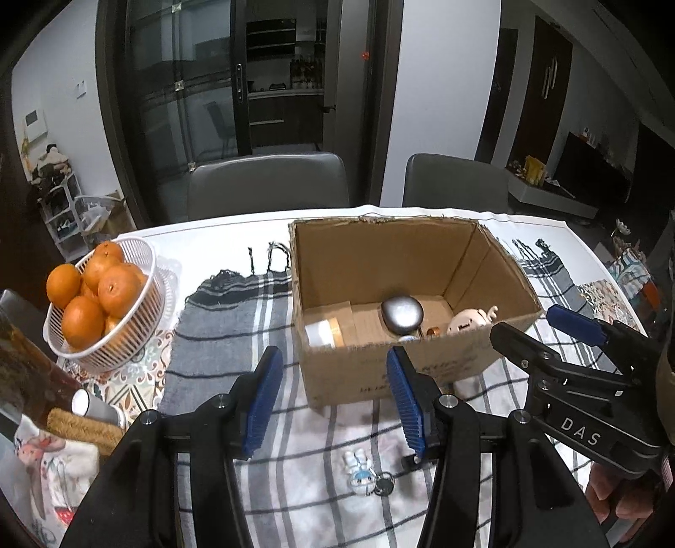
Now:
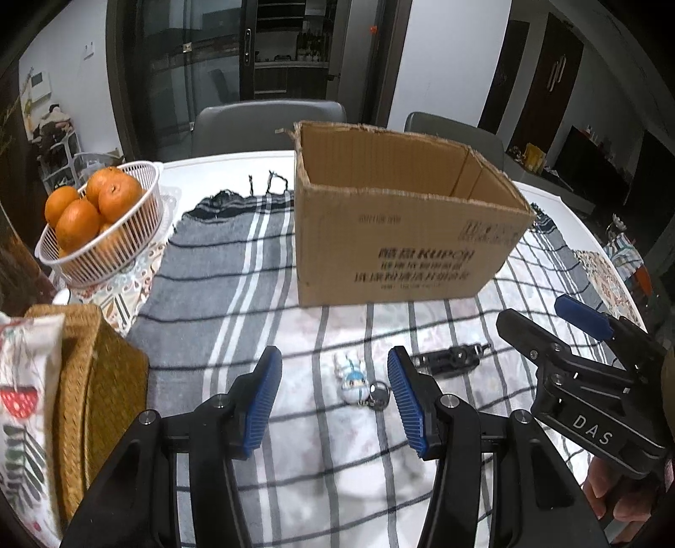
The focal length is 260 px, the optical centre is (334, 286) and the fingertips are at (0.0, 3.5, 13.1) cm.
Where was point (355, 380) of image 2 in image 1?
[362, 478]
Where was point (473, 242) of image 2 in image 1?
[477, 350]
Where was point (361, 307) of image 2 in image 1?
[367, 403]
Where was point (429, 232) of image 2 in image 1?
[432, 352]
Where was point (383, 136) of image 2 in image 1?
[385, 225]
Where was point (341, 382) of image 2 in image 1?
[350, 477]
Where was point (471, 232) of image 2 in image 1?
[475, 346]
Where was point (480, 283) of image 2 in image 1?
[485, 365]
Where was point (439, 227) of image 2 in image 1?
[442, 352]
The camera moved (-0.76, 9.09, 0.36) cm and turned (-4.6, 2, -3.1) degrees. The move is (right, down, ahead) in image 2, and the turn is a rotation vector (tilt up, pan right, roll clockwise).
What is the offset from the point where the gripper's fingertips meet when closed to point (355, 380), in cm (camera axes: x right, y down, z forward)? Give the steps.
Same point in image 1: (362, 478)
Lens distortion: too large to triangulate
Depth ≈ 21.2 cm
Right of the camera ≈ 1.8 cm
Down from the camera ≈ 8.0 cm
Offset = (right, down, depth) − fingertips = (1.8, 8.0, 21.2) − (0.0, 3.5, 13.1) = (1.8, 4.5, 8.1) cm
Would closing now pinch that exact spot? no
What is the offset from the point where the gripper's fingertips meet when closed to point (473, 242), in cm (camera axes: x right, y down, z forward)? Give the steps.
Same point in image 1: (477, 350)
Lens distortion: too large to triangulate
Depth ≈ 21.6 cm
Right of the camera ≈ 13.1 cm
Down from the camera ≈ -4.1 cm
Offset = (right, down, depth) − fingertips = (13.1, -4.1, 21.6) − (0.0, 3.5, 13.1) = (13.1, -7.6, 8.5) cm
Would closing now pinch that exact spot? no
